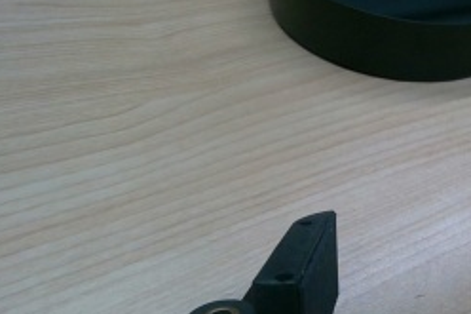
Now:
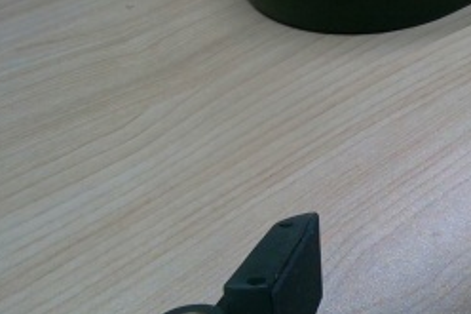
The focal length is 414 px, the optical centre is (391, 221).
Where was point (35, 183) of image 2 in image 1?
[7, 153]
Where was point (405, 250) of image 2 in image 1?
[388, 307]
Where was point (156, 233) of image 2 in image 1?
[133, 237]
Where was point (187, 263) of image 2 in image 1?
[160, 277]
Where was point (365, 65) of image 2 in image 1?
[378, 109]
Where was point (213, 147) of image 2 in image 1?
[211, 158]
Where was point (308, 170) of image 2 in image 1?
[304, 204]
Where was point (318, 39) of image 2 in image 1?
[336, 71]
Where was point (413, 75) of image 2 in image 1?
[422, 130]
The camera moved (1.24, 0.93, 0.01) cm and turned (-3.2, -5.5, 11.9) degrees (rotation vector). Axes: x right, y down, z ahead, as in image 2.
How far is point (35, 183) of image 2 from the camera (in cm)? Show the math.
Match in image 1: (7, 153)
Lens distortion: too large to triangulate
Depth ~ 16.0 cm
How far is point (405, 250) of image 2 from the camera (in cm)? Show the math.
Match in image 1: (388, 307)
Lens distortion: small
With the camera's turn undone = (388, 307) rotated by (3.2, 5.5, -11.9) degrees = (443, 278)
Shift in x = 443 - 405 = 38 px
Pixels from centre = 443 - 391 = 52 px
Depth = (focal length * move right - pixels from centre * move ahead) / shift = (414 * 1.24 - 52 * 0.01) / 38 = (513.36 - 0.52) / 38 = 512.84 / 38 = 13.5 cm
